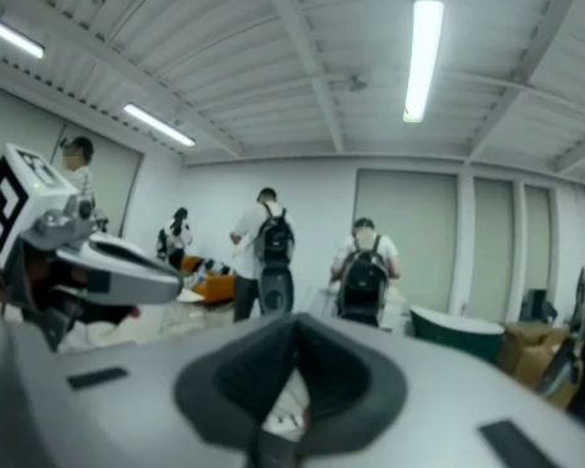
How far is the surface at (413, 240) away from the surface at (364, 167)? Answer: Roughly 1.38 meters
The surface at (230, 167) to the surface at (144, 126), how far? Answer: Roughly 1.99 meters
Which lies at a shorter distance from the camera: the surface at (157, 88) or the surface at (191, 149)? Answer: The surface at (157, 88)
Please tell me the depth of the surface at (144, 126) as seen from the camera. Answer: Roughly 2.89 meters
